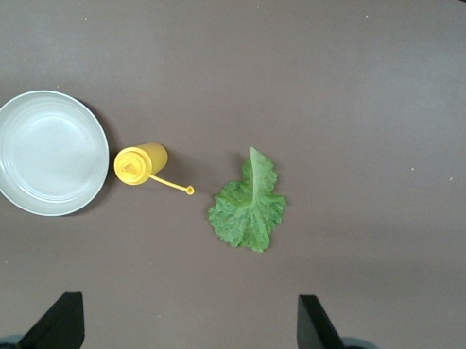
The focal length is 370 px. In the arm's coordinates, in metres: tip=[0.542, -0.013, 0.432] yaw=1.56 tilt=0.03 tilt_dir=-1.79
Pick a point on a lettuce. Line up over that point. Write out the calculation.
Lettuce: pixel (248, 207)
Going straight down, the gripper lands at: (216, 177)
Gap right in the image: about 0.049 m
Gap up in the image: about -0.044 m
Image right, in the arm's axes = (cos(yaw), sin(yaw)) = (cos(1.56), sin(1.56)) = (0.011, 1.000)
Image up, in the arm's axes = (-sin(yaw), cos(yaw)) = (-1.000, 0.011)
Move = gap right * image right + gap up * image up = 0.049 * (0.011, 1.000) + (-0.044) * (-1.000, 0.011) = (0.045, 0.049) m
Goal = tip + move = (0.542, -0.013) + (0.045, 0.049) = (0.587, 0.036) m
Length of the move = sqrt(0.045^2 + 0.049^2) = 0.067 m
Lined up to begin with (within 0.02 m)? 0.067 >= 0.02, so no
